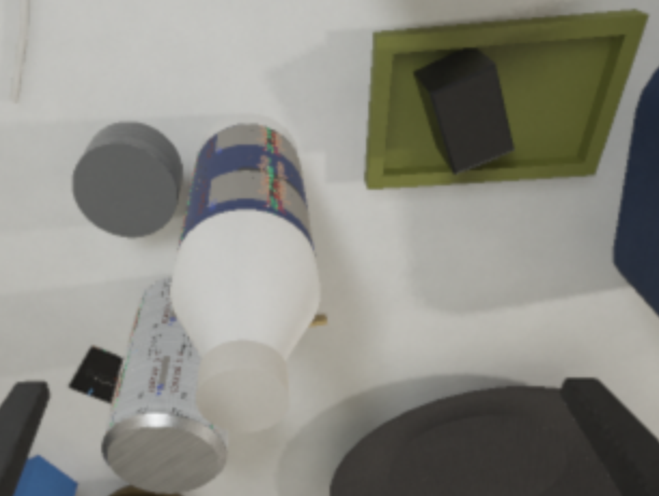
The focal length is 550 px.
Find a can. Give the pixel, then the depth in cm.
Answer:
(160, 406), 25.6 cm

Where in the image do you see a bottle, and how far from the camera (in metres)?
(246, 270), 0.191 metres

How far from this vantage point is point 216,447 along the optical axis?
26.6cm

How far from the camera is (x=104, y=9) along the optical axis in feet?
0.858

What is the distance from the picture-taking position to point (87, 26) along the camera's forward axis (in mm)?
264

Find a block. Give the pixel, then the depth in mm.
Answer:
[466,108], 274 mm

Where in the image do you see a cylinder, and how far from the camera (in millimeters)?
[128, 180], 279 millimeters

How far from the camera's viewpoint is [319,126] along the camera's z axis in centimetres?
30.9

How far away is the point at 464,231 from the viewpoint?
359 mm

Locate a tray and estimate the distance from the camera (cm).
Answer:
[541, 91], 31.3 cm

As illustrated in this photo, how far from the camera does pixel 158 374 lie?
0.274m

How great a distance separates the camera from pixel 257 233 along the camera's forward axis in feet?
0.655
